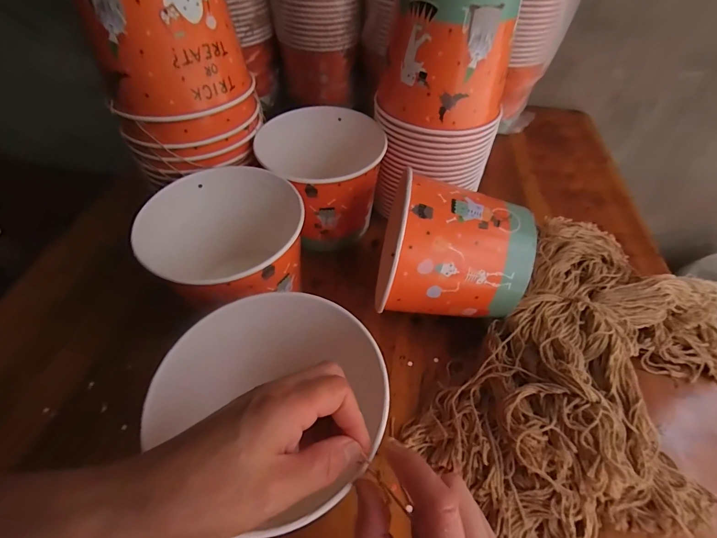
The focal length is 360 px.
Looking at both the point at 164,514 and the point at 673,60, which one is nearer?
the point at 164,514

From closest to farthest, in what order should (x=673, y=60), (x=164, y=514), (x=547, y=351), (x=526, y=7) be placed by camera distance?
(x=164, y=514) → (x=547, y=351) → (x=526, y=7) → (x=673, y=60)

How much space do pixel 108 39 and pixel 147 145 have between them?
9.8cm

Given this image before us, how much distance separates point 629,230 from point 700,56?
1.448 feet

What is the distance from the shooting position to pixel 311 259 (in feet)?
1.618

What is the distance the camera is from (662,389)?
393 mm

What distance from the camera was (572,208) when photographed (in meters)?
0.572

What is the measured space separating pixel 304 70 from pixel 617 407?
0.688m

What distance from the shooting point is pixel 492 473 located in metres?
0.307

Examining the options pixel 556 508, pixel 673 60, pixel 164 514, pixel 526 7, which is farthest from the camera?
pixel 673 60

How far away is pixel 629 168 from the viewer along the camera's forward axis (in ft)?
2.770

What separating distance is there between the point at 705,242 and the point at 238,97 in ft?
3.993

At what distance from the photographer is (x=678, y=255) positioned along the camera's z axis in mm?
1028

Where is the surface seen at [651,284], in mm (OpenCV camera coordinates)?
(311, 16, 385)

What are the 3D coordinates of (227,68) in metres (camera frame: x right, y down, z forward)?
(-0.139, -0.214, 0.386)

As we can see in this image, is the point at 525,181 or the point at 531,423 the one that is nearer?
the point at 531,423

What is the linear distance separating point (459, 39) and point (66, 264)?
0.568 meters

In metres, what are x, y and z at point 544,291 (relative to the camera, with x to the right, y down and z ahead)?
(0.207, 0.025, 0.404)

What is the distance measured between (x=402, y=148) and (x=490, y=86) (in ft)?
0.391

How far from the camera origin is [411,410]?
1.222ft

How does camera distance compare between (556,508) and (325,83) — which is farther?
(325,83)

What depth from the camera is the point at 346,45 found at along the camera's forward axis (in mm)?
633

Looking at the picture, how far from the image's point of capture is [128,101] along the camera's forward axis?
370 millimetres
